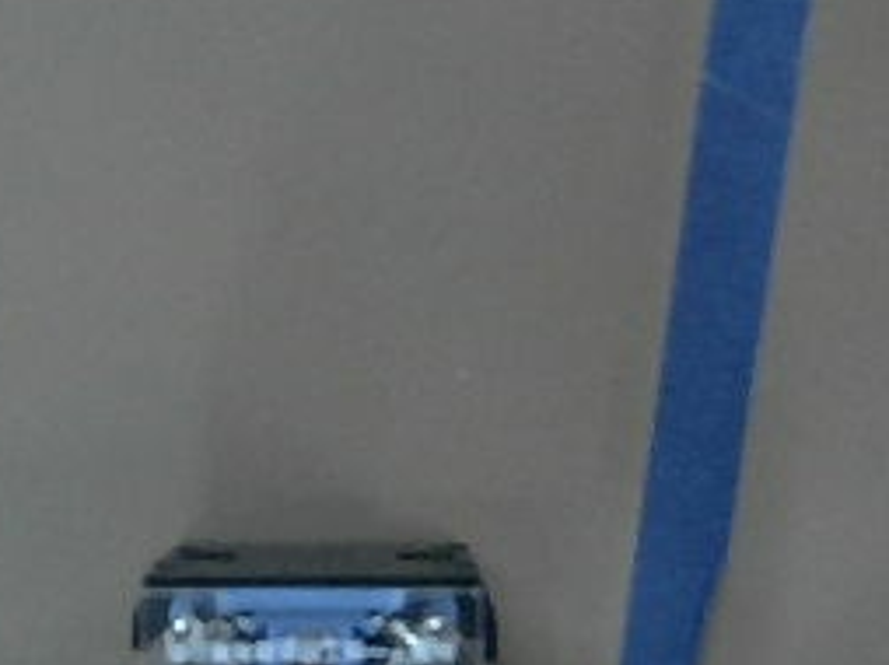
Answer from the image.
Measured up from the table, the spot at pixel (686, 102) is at 0.0 centimeters.
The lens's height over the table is 17.4 centimeters.
